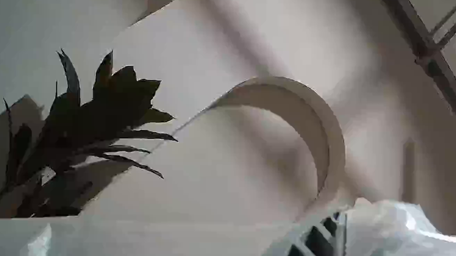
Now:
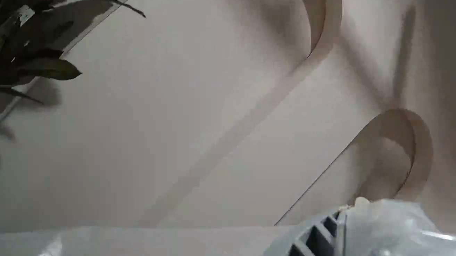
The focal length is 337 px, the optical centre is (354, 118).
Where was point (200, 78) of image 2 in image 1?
[211, 229]
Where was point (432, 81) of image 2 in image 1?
[440, 208]
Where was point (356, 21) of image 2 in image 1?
[359, 160]
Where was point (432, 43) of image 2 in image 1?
[433, 171]
